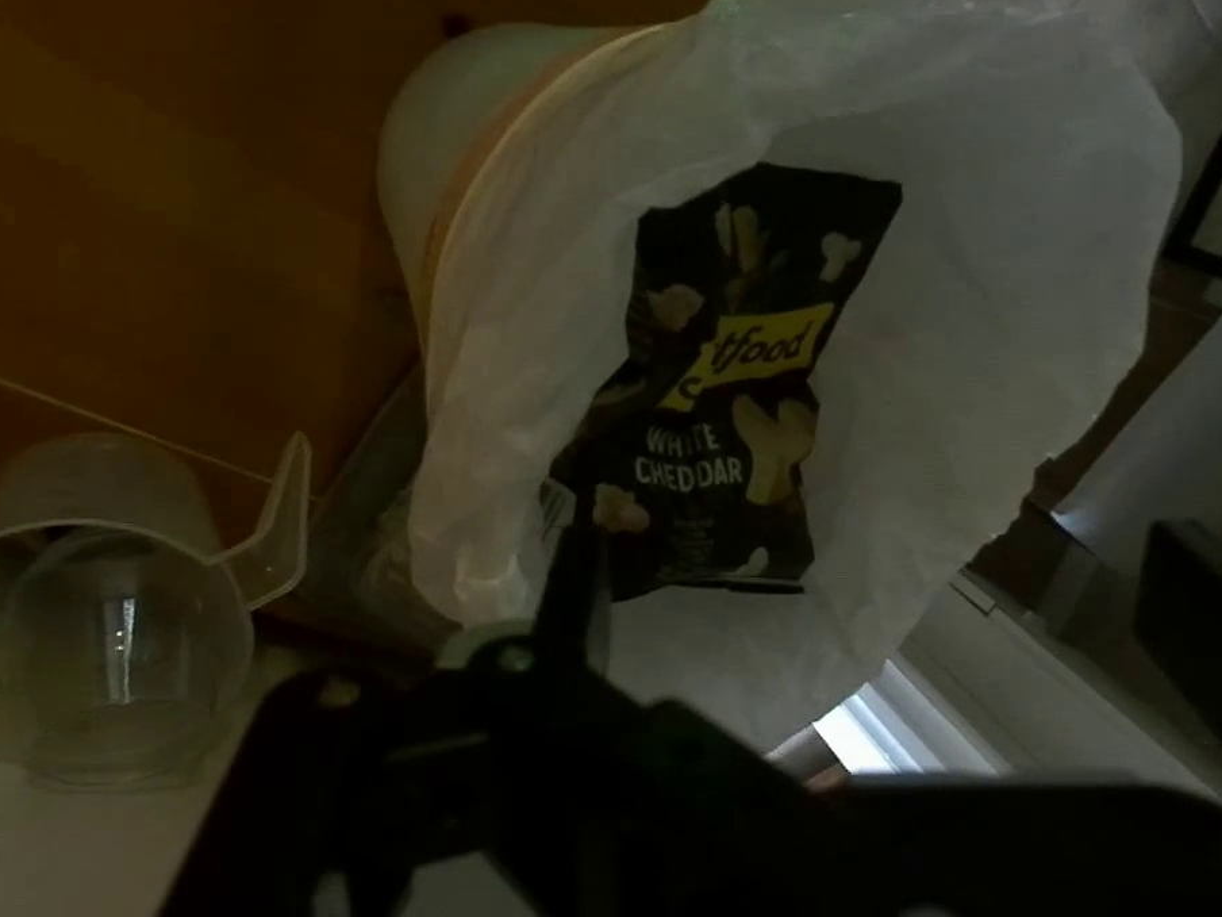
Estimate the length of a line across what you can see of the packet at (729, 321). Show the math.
True size ≈ 15.8 cm
Endpoints: (664, 586), (768, 164)
Size in the image = √((768 − 664)² + (586 − 164)²) = 435 px
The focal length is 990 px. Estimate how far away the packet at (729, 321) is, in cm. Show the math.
Distance = focal length × true size / size in the image = 990 × 15.8 / 435 = 36.0 cm
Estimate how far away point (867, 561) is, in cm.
35.2
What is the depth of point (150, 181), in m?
0.47
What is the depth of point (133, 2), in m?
0.44
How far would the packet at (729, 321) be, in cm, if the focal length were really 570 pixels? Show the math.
Distance = focal length × true size / size in the image = 570 × 15.8 / 435 = 20.7 cm
